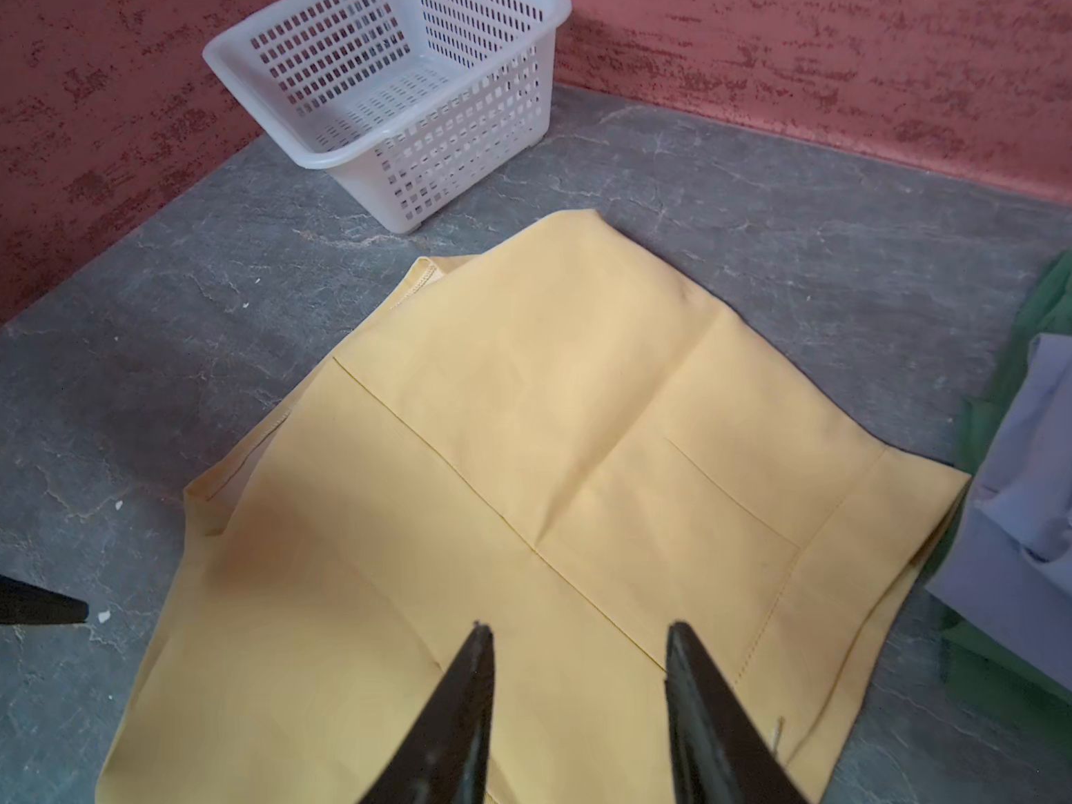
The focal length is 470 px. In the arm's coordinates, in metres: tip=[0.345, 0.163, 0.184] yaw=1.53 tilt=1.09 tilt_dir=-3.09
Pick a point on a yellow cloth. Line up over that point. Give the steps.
Yellow cloth: pixel (555, 459)
Going straight down, the gripper lands at: (632, 709)
Error right in the picture ≈ -0.040 m
Error up in the picture ≈ 0.123 m
Picture right, in the arm's axes = (cos(yaw), sin(yaw)) = (cos(1.53), sin(1.53)) = (0.041, 0.999)
Picture up, in the arm's axes = (-sin(yaw), cos(yaw)) = (-0.999, 0.041)
Move = error right × picture right + error up × picture up = -0.040 × (0.041, 0.999) + 0.123 × (-0.999, 0.041) = (-0.125, -0.035) m
Goal = tip + move = (0.345, 0.163) + (-0.125, -0.035) = (0.220, 0.128) m
Distance to move = √((-0.125)² + (-0.035)²) = 0.130 m
Lined up already (within 0.02 m)? 0.130 ≥ 0.02, so no
